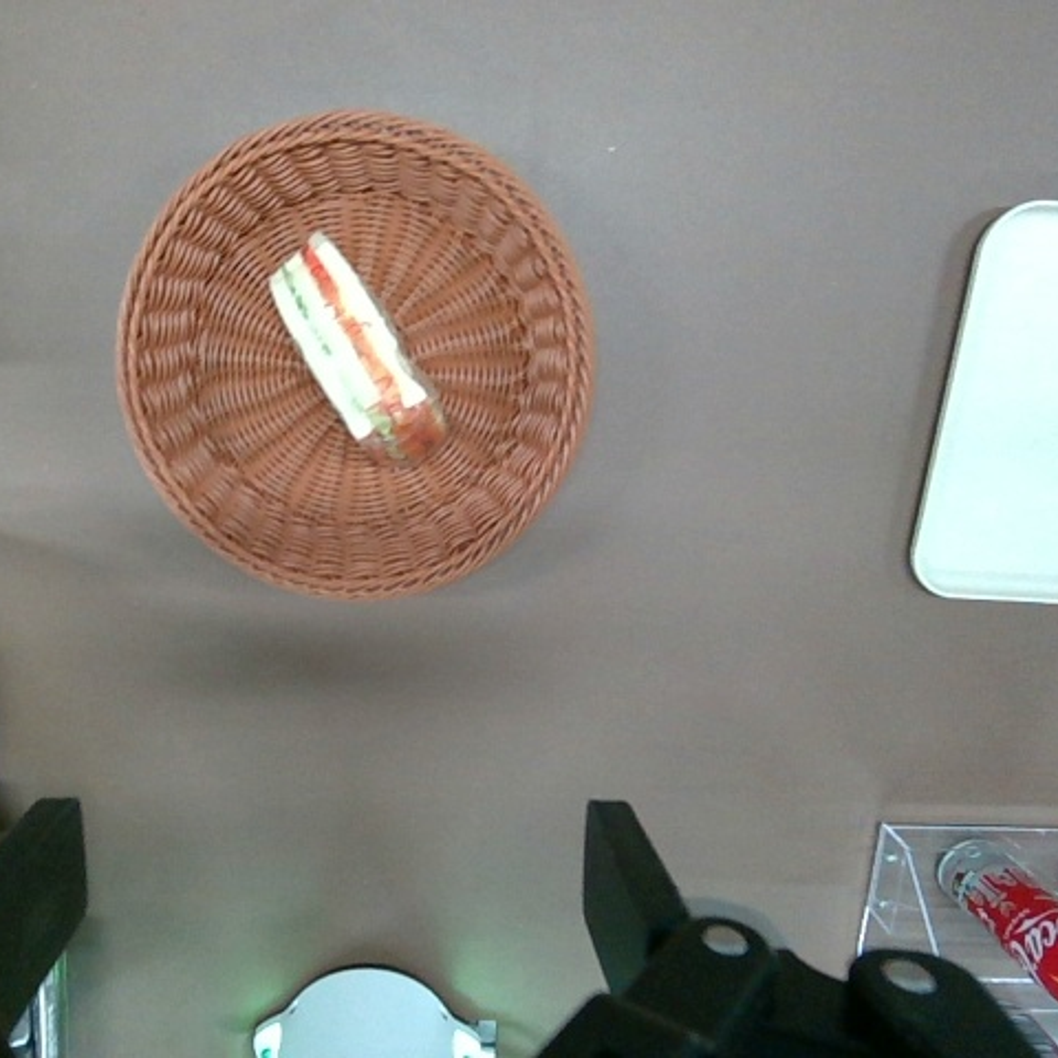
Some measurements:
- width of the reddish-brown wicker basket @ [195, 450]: 29 cm.
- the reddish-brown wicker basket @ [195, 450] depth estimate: 57 cm.
